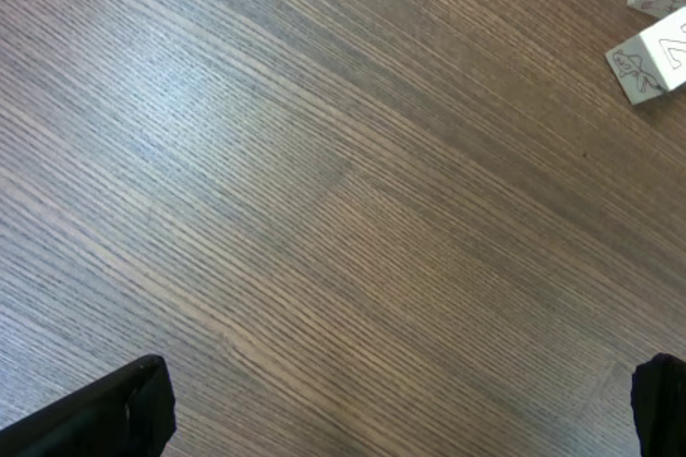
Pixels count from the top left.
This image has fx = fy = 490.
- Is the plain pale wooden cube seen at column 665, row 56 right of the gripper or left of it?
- right
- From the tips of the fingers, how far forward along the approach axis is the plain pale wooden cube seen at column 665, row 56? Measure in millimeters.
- roughly 162 mm
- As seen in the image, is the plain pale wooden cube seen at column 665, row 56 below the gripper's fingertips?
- no
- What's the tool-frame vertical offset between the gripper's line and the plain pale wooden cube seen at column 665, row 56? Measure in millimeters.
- up: 37 mm
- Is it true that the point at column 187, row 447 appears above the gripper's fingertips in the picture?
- no
